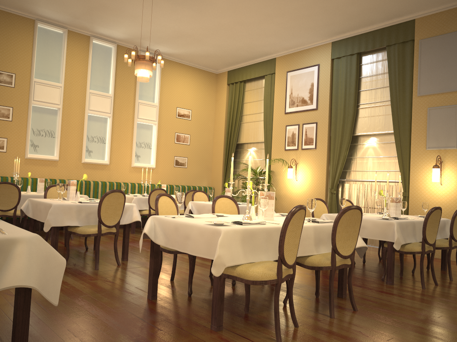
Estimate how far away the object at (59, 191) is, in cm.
545.2
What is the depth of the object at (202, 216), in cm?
371.3
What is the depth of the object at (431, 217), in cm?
564.3
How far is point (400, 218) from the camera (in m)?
5.038
